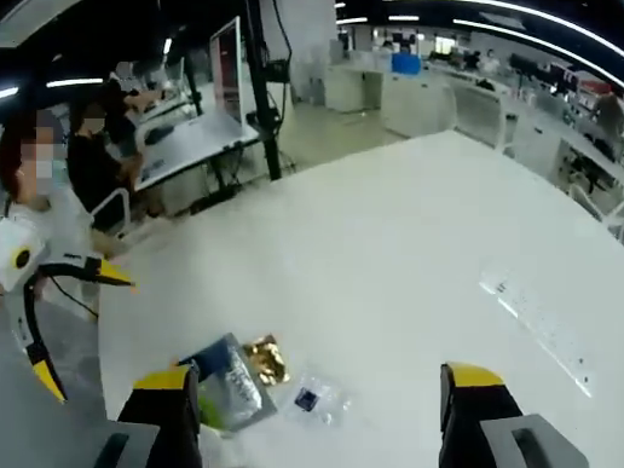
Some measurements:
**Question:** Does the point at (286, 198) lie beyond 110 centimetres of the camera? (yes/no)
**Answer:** no

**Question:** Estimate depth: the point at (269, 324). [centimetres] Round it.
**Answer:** approx. 31 centimetres

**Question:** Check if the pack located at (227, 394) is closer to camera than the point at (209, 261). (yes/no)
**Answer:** yes

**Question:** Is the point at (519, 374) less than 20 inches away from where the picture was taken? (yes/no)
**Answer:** yes

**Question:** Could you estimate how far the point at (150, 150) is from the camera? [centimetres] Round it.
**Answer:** approx. 55 centimetres

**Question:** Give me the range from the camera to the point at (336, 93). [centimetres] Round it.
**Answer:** approx. 324 centimetres

